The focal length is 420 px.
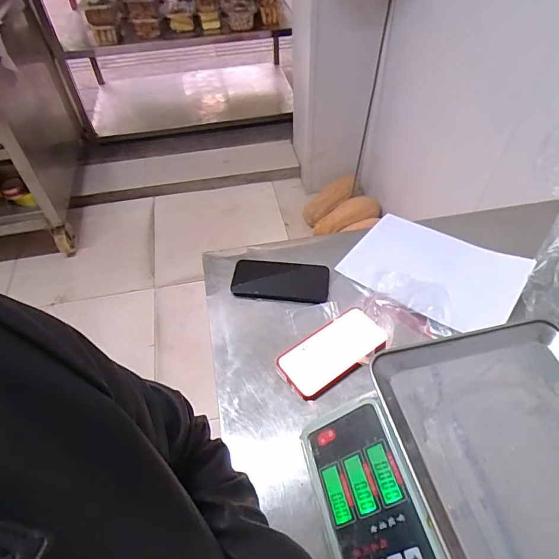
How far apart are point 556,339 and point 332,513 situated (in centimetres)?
31.7

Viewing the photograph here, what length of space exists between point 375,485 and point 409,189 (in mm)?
1579

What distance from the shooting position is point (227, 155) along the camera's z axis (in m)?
2.127

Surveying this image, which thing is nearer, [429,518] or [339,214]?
[429,518]

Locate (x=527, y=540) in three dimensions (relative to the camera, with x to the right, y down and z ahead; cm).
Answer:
(21.4, 22.6, 36.0)

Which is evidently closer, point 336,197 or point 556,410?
point 556,410

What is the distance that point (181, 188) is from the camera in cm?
202.1

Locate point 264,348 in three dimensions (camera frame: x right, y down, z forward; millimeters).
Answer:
(-21, 101, 615)

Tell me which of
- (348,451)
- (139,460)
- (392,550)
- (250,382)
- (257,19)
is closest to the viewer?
(139,460)

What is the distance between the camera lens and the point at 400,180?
1.802 meters

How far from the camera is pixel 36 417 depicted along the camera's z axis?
0.581 ft

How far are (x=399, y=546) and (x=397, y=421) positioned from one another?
11.2 centimetres

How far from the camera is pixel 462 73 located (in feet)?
4.652

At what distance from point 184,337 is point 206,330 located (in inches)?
3.45

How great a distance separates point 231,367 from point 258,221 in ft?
4.677

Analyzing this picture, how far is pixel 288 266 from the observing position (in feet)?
2.333

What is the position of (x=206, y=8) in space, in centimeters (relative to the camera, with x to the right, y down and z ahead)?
(-34.2, -126.6, 194.3)

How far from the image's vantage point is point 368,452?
44.5 cm

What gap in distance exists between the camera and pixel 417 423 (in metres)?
0.425

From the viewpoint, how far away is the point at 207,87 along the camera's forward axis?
254.0 centimetres

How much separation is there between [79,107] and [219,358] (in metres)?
2.064

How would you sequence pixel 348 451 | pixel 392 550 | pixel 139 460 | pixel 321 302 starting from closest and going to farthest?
pixel 139 460 < pixel 392 550 < pixel 348 451 < pixel 321 302

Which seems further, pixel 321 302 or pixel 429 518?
pixel 321 302
